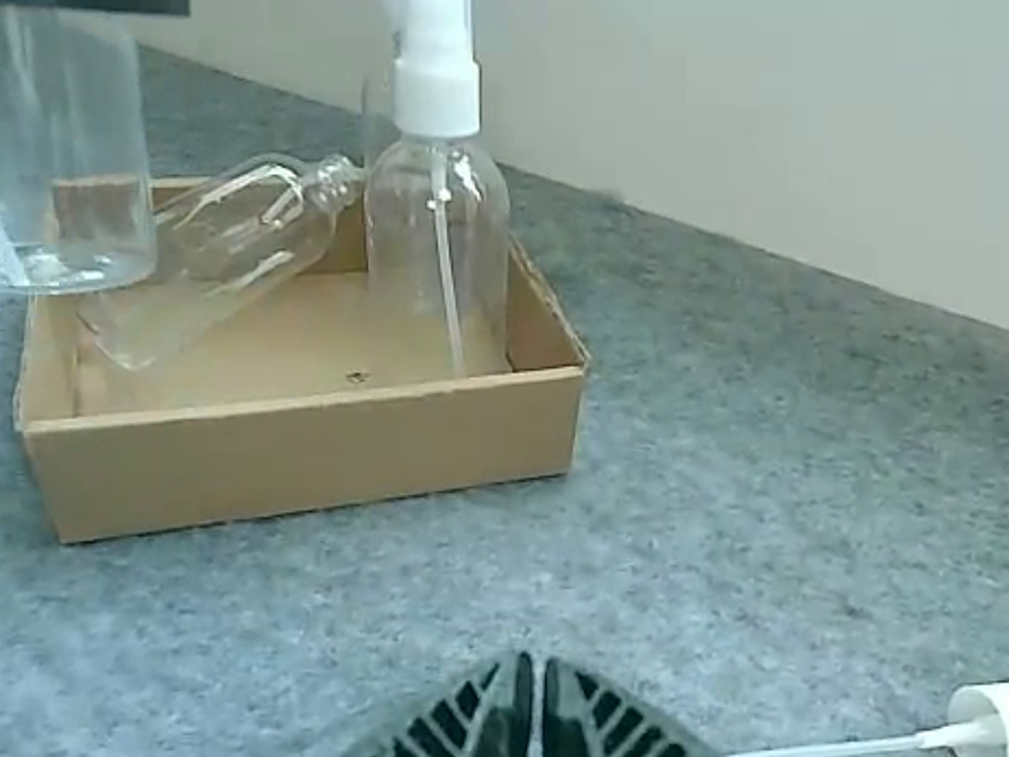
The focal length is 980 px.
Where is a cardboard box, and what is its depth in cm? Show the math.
Location: (293, 411)
Edge pixels: (15, 403), (567, 324)
Apparent size = √((567 - 15)² + (403 - 324)²) = 558 px
Actual size ≈ 15.6 cm
Depth = focal length · actual size / apparent size = 980 · 15.6 / 558 = 27.4 cm
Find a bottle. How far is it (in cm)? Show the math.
Location: (256, 225)
Edge pixels: (92, 329), (350, 162)
Apparent size = √((350 - 92)² + (329 - 162)²) = 307 px
Actual size ≈ 11.1 cm
Depth = focal length · actual size / apparent size = 980 · 11.1 / 307 = 35.4 cm
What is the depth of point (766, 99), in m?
0.436
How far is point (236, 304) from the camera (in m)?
0.367
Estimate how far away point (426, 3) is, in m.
0.246
